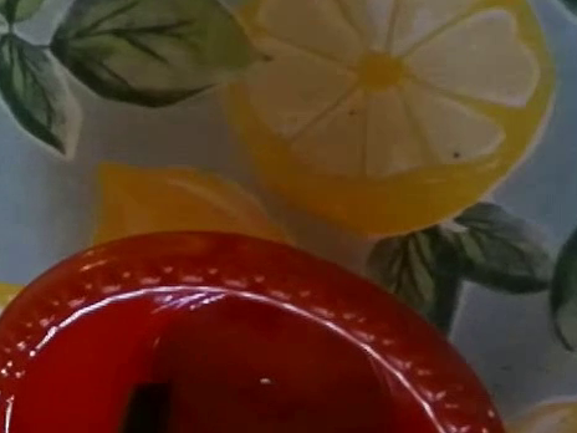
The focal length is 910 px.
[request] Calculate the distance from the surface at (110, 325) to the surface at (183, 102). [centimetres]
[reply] They're about 6.2 centimetres apart.
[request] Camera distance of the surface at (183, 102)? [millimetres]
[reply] Estimated at 241 millimetres.
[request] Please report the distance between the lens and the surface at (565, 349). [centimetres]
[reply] The camera is 24.4 centimetres from the surface at (565, 349).
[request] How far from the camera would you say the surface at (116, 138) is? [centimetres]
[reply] 25.0 centimetres.
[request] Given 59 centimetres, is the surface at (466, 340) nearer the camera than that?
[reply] Yes
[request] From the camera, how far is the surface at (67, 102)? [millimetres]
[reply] About 249 millimetres from the camera.
